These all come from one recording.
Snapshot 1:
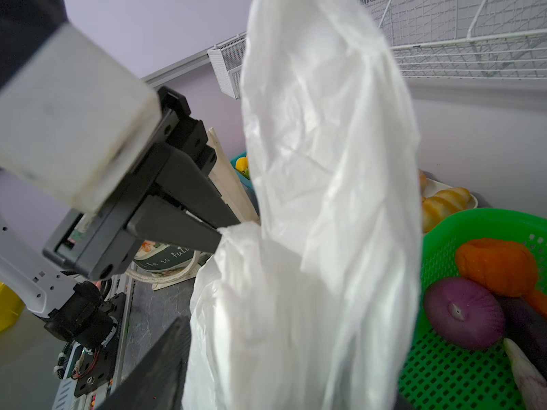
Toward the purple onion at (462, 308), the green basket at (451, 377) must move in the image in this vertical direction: up.
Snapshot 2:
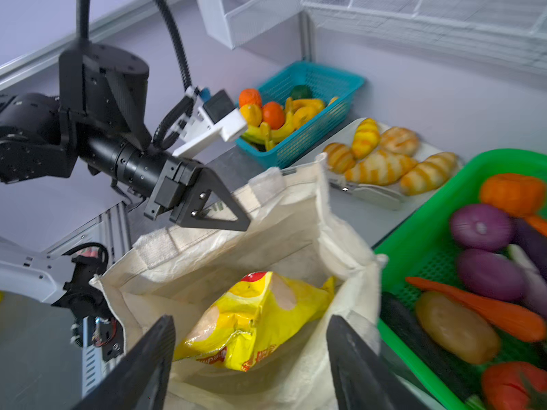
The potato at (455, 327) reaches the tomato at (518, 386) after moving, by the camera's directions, 2.4 centimeters to the right, 3.4 centimeters down and 4.9 centimeters back.
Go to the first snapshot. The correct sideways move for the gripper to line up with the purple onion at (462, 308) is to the right.
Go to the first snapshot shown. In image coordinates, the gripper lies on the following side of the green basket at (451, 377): left.
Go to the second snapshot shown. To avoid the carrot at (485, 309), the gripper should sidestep left.
